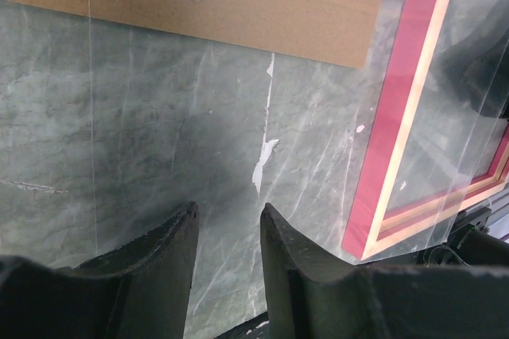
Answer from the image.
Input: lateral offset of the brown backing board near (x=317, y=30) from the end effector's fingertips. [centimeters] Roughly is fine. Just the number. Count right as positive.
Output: 4
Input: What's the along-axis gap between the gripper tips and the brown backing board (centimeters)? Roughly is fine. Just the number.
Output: 7
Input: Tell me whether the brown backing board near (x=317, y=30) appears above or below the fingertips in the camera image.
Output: above
